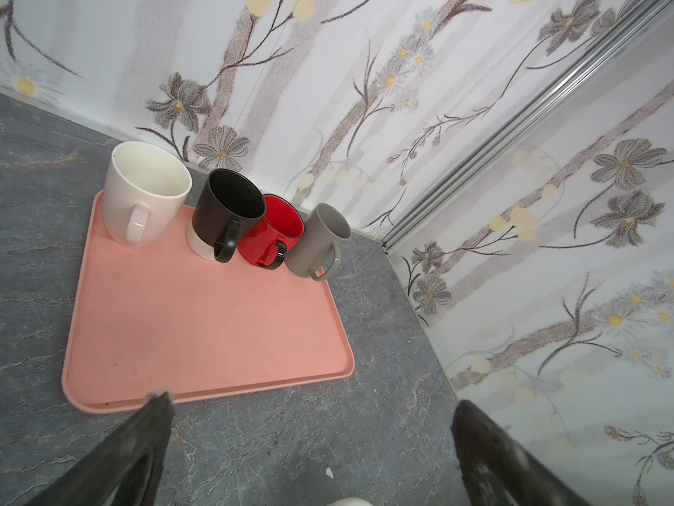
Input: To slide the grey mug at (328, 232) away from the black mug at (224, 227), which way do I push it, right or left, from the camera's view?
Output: right
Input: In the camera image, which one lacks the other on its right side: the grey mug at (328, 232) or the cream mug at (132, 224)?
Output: the grey mug
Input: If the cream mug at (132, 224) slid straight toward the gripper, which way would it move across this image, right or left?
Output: right
